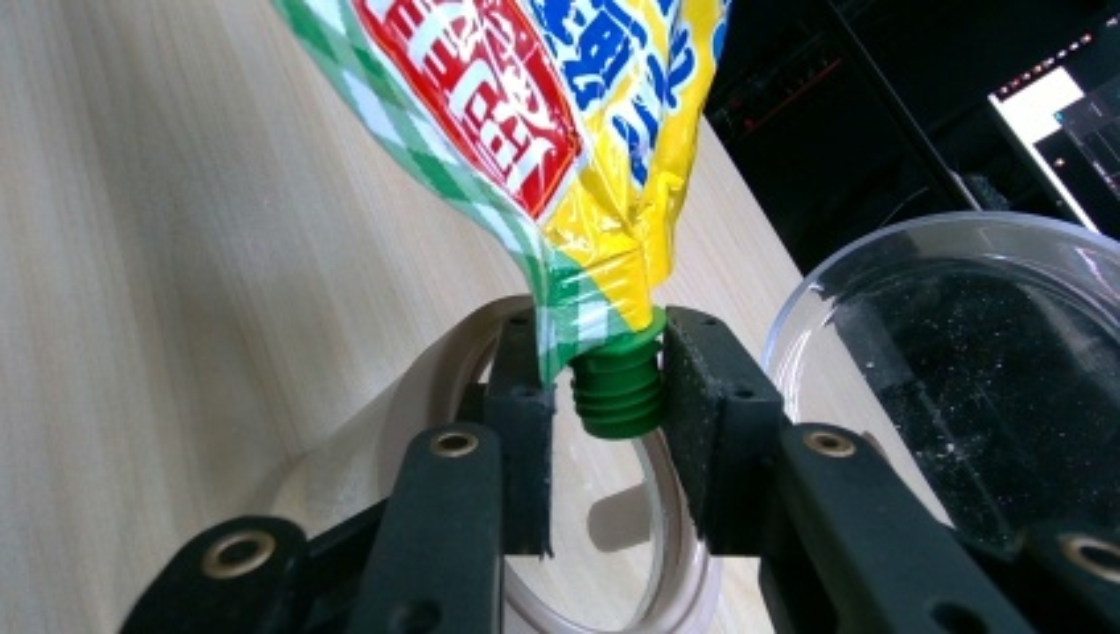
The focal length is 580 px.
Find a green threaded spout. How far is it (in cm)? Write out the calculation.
Pixel: (616, 387)
Edges: (574, 372), (659, 372)
Size in pixels = 659 - 574 = 85 px
Actual size ≈ 1.4 cm
Distance from the camera = focal length * actual size / size in pixels = 580 * 1.4 / 85 = 9.6 cm
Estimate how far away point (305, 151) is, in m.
0.23
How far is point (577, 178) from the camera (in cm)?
7.5
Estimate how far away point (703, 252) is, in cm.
44.1
